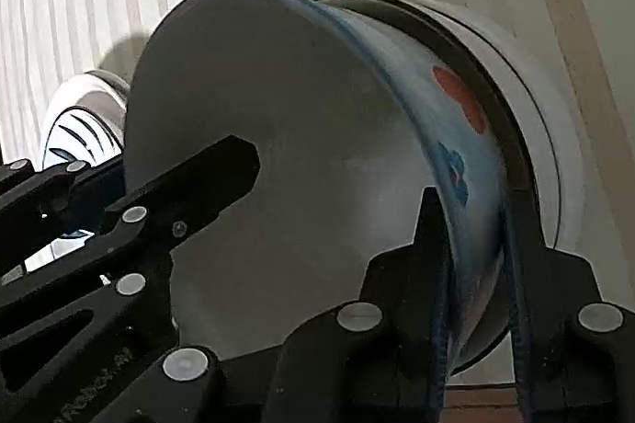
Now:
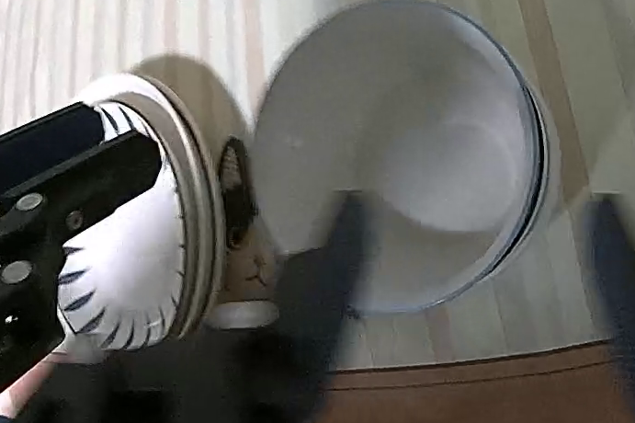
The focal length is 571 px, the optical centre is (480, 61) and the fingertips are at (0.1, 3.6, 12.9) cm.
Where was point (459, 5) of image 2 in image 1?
out of view
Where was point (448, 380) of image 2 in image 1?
[484, 403]
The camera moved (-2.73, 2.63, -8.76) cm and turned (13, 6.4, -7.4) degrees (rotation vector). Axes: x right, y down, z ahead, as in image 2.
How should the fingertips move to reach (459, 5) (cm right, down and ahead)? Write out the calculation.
Same point in image 1: out of view, so can't triangulate
Depth by eye ≈ 31.6 cm
Right of the camera = (x − centre x) × depth / focal length = (459 − 480) × 31.6 / 571 = -1.2 cm
Down from the camera = (y − centre y) × depth / focal length = (5 − 61) × 31.6 / 571 = -3.1 cm
Offset = (right, down, depth) − fingertips = (-1.2, -3.1, 31.6) − (0.1, 3.6, 12.9) = (-1.3, -6.7, 18.7) cm
Between the fingers? no
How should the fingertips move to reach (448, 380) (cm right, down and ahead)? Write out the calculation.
Same point in image 1: (484, 403)
Lens distortion: large, but it mostly cancels out here
With the camera's turn undone = (484, 403) rotated by (-13, -6.4, 7.4) degrees = (352, 608)
Disparity in y = 608 − 380 = 228 px
Pixels from centre = 608 − 61 = 547 px
Depth = (focal length × move down − pixels from centre × move ahead) / disparity = (571 × 2.63 − 547 × (-8.76)) / 228 = (1501.73 − (-4791.72)) / 228 = 6293.45 / 228 = 27.6 cm
Right of the camera ≈ -1.7 cm
Down from the camera ≈ 17.4 cm
Offset = (right, down, depth) − fingertips = (-1.7, 17.4, 27.6) − (0.1, 3.6, 12.9) = (-1.8, 13.8, 14.7) cm
Between the fingers? no
